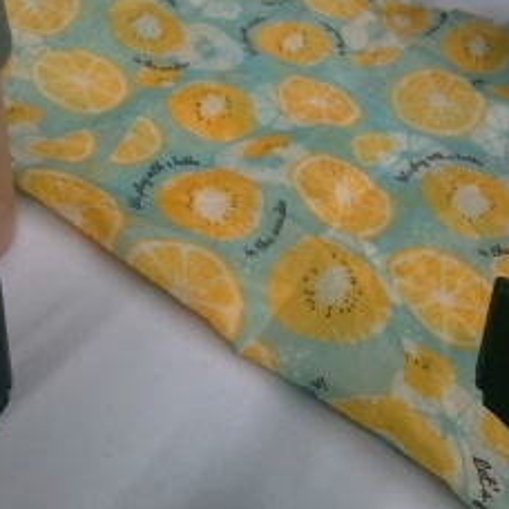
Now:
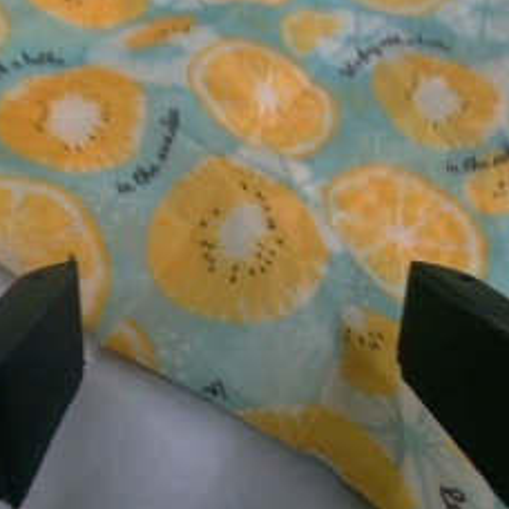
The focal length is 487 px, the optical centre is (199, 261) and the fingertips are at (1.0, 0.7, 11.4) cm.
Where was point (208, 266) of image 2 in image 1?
[311, 306]
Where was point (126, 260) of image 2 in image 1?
[254, 298]
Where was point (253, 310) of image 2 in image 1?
[343, 335]
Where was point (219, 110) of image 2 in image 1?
[312, 203]
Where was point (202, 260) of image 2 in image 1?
[306, 302]
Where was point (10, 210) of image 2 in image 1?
[181, 261]
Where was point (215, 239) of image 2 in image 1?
[315, 289]
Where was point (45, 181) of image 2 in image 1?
[200, 244]
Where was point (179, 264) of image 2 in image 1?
[290, 304]
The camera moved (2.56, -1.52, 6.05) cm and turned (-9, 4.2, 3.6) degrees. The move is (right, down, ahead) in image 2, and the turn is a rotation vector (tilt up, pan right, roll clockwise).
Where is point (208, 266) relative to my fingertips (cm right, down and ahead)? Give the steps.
Match in image 1: (311, 306)
Lens distortion: small
Corrected for the turn = (311, 306) rotated by (9, -4.2, -3.6) degrees = (274, 223)
Disparity in x = 274 - 208 = 66 px
Pixels from centre = 274 - 199 = 75 px
Depth = (focal length * move right - pixels from centre * move ahead) / disparity = (487 * 2.56 - 75 * 6.05) / 66 = (1246.72 - 453.75) / 66 = 792.97 / 66 = 12.0 cm
Right of the camera = (x - centre x) * depth / focal length = (208 - 199) * 12.0 / 487 = 0.2 cm
Down from the camera = (y - centre y) * depth / focal length = (266 - 261) * 12.0 / 487 = 0.1 cm
Offset = (right, down, depth) - fingertips = (0.2, 0.1, 12.0) - (1.0, 0.7, 11.4) = (-0.8, -0.6, 0.6) cm
Is that point where the fingertips would close? maybe
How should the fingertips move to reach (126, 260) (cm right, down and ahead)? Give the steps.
Match in image 1: (254, 298)
Lens distortion: small
Corrected for the turn = (254, 298) rotated by (9, -4.2, -3.6) degrees = (218, 219)
Disparity in x = 218 - 126 = 92 px
Pixels from centre = 218 - 199 = 19 px
Depth = (focal length * move right - pixels from centre * move ahead) / disparity = (487 * 2.56 - 19 * 6.05) / 92 = (1246.72 - 114.95) / 92 = 1131.77 / 92 = 12.3 cm
Right of the camera = (x - centre x) * depth / focal length = (126 - 199) * 12.3 / 487 = -1.8 cm
Down from the camera = (y - centre y) * depth / focal length = (260 - 261) * 12.3 / 487 = 0.0 cm
Offset = (right, down, depth) - fingertips = (-1.8, 0.0, 12.3) - (1.0, 0.7, 11.4) = (-2.8, -0.7, 0.9) cm
Is that point where the fingertips would close? maybe
